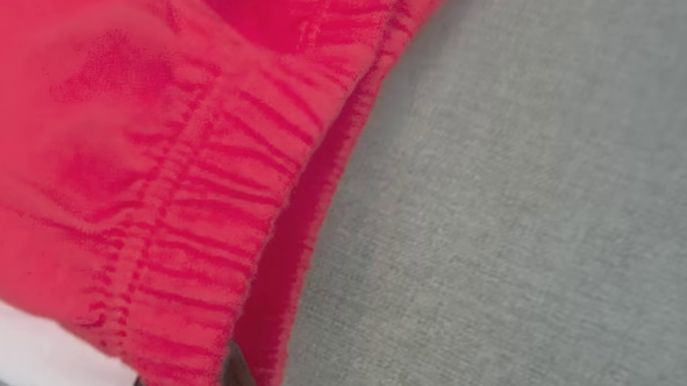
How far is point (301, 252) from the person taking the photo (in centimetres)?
13.1

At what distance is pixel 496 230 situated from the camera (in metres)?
0.132

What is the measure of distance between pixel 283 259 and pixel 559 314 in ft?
0.183

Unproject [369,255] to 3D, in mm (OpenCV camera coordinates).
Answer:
(5, 14, 133)

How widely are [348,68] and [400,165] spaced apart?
0.025 m

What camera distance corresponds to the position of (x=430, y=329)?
5.08 inches

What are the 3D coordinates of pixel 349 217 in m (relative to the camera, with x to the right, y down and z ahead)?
(0.001, 0.006, 0.135)

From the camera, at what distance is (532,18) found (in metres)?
0.141

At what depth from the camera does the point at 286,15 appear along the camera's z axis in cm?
13.4

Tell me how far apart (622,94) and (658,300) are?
4.1cm

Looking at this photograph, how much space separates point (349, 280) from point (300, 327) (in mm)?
15

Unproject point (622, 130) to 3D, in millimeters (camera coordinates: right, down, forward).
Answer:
(54, -12, 134)

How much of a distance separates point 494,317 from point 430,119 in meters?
0.045

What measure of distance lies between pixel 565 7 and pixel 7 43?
0.424 ft

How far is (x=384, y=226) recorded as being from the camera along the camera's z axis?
13.4cm

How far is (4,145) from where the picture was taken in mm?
126

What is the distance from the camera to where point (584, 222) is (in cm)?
13.0

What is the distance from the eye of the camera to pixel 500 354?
0.127 m
